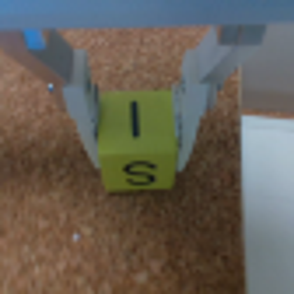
How far away from the viewer does the yellow block at (138, 148) sit in inches? Tell me briefly.

That's 6.4 inches.

How much jaw opening does the yellow block at (138, 148) require in inches? Tell me briefly.

About 1.4 inches.

